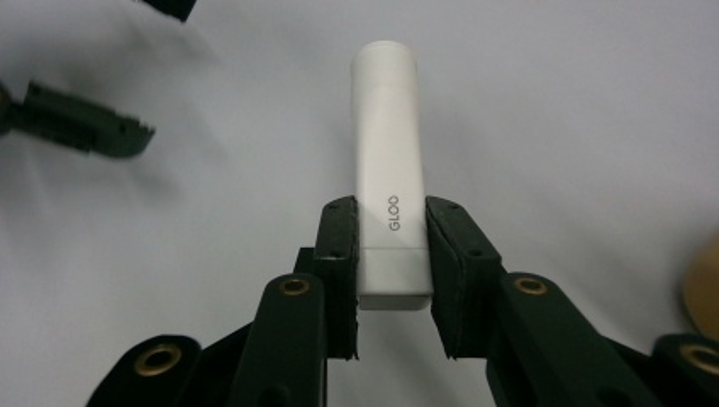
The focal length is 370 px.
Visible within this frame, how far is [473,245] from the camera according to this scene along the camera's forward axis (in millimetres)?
75

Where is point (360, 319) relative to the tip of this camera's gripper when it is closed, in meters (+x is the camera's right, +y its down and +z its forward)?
(-0.008, 0.036, 0.022)

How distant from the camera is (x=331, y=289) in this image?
7.4 cm

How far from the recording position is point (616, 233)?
5.57 inches

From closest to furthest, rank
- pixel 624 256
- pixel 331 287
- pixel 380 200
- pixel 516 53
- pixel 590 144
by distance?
1. pixel 331 287
2. pixel 380 200
3. pixel 624 256
4. pixel 590 144
5. pixel 516 53

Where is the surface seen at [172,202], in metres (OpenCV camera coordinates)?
(-0.084, 0.000, 0.165)

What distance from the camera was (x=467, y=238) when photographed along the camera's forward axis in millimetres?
78

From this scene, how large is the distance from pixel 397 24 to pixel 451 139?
8.5 cm

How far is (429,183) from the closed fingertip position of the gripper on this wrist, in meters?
0.05

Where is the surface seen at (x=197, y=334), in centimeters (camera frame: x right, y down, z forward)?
(-6.0, 4.9, 13.7)

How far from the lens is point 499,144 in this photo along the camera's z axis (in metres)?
0.17

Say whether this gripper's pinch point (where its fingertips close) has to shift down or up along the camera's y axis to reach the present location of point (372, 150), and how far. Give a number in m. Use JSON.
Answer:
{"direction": "up", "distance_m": 0.021}

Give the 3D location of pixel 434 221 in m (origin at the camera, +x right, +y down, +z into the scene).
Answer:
(0.018, 0.004, 0.089)

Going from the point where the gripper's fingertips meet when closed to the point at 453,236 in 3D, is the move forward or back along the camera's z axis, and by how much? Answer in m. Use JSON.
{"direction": "back", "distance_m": 0.034}

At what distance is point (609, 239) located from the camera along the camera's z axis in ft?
0.46

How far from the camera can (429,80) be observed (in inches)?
7.32

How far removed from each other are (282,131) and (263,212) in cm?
4.4

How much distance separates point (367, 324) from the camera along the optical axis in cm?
13.4

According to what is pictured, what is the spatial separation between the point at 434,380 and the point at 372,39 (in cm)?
17.1

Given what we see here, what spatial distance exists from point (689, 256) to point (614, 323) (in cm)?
4.0

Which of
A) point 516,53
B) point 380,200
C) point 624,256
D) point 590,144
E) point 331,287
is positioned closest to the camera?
point 331,287

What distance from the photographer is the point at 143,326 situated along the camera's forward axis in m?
0.14

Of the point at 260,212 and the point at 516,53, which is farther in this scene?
the point at 516,53

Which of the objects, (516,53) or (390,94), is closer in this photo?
(390,94)

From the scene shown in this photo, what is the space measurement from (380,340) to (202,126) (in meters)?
0.13

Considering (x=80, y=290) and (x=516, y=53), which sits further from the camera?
(x=516, y=53)

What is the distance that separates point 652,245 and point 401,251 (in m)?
0.11
